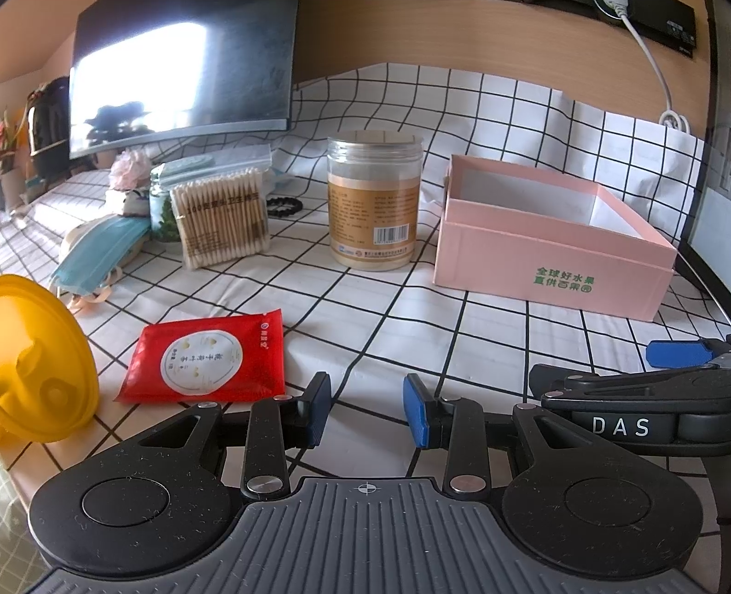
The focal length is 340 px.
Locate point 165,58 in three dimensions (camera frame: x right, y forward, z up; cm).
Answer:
(-28.3, 33.8, 34.1)

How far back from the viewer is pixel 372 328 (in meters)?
0.223

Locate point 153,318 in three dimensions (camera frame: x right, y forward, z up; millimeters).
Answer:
(-161, 226, -16)

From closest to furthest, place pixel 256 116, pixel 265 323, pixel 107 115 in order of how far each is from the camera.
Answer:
1. pixel 265 323
2. pixel 256 116
3. pixel 107 115

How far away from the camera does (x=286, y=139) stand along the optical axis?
448 mm

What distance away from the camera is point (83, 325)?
213 mm

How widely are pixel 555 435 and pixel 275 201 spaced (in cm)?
37.6

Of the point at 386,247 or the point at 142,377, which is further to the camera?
the point at 386,247

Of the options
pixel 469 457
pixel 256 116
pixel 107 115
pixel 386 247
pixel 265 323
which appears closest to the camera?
pixel 469 457

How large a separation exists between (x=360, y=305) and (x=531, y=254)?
0.129 m

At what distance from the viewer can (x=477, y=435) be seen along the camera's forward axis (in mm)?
77

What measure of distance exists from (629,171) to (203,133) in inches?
21.17

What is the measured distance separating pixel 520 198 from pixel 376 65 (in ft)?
0.850

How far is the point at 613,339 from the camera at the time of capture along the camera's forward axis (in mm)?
211

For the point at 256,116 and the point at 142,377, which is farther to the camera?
the point at 256,116

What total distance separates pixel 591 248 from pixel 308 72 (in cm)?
43.5

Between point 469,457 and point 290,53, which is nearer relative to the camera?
point 469,457

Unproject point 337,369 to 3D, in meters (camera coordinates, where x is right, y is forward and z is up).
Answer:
(-0.016, 0.194, -0.042)

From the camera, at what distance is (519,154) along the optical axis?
35.3 cm

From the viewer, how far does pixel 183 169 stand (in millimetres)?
272

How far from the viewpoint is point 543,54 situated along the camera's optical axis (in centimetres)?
29.7

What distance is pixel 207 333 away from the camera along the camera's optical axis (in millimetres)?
205

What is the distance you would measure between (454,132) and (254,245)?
276mm
